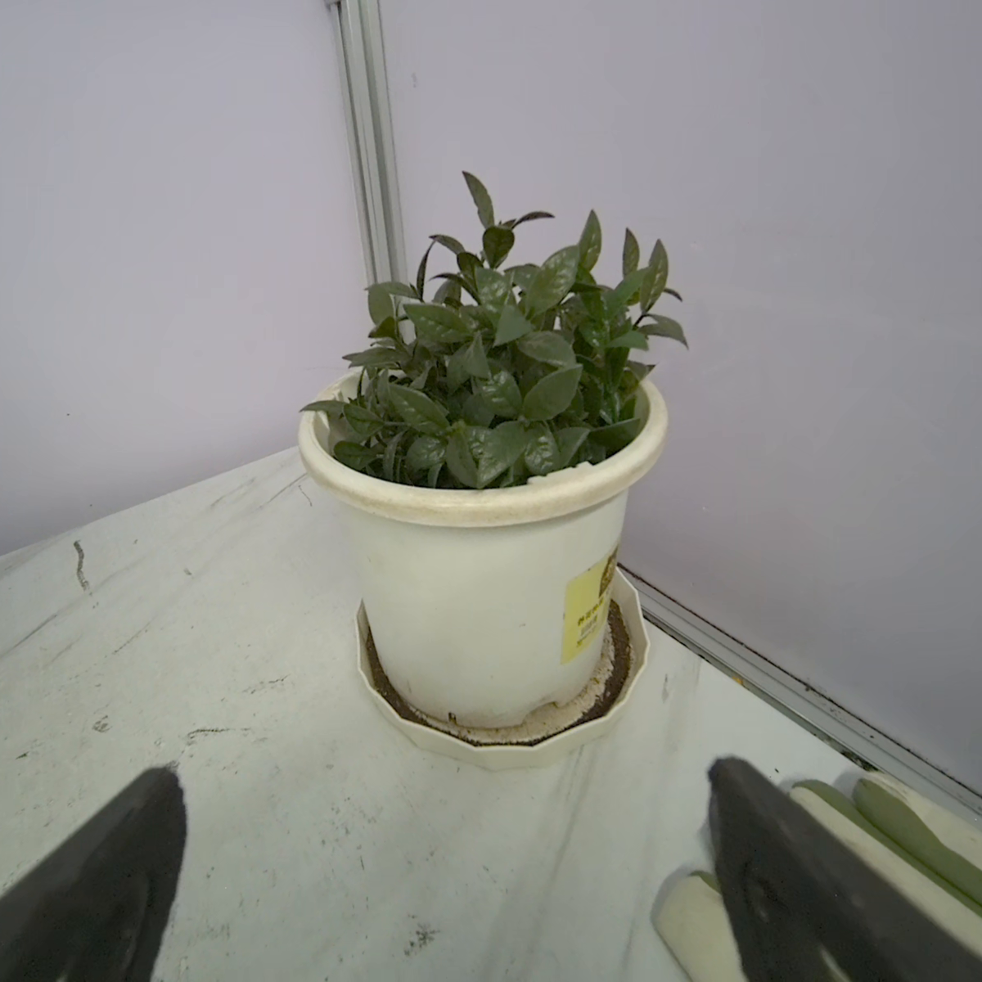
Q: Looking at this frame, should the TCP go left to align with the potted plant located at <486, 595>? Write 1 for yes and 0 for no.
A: 0
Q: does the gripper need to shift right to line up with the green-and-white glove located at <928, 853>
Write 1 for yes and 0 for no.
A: 1
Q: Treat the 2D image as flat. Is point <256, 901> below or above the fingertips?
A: Below.
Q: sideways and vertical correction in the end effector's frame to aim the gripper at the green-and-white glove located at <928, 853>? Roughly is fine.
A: Right by 7in / down by 5in.
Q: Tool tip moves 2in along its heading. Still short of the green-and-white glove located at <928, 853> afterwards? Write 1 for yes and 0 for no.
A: 1
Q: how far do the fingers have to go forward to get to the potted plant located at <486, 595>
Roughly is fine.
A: Roughly 5in.
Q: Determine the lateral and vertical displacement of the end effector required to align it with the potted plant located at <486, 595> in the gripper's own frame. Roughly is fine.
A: Right by 1in / down by 2in.
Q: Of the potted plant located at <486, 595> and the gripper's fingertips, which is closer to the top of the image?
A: The potted plant located at <486, 595>.
